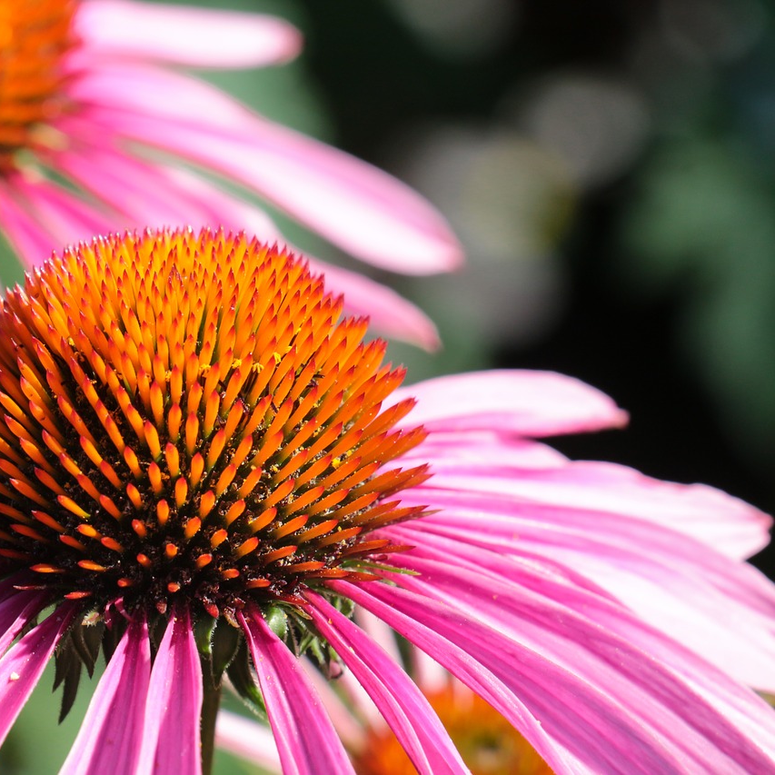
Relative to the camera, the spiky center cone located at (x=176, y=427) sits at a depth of 12.8 cm.
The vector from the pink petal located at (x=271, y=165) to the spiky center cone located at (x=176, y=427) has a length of 6.1 cm.
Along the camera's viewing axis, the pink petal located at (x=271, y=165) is 18.4 cm out.
